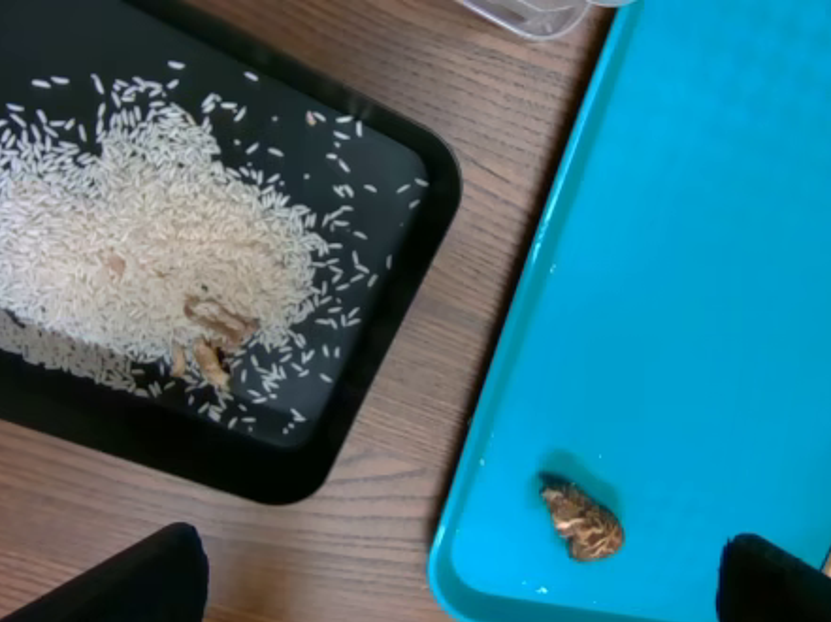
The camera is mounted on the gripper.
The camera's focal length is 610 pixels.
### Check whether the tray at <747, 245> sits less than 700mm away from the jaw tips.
Yes

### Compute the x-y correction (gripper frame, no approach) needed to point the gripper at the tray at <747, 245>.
149mm to the right, 25mm down

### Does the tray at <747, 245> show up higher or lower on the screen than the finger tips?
Higher

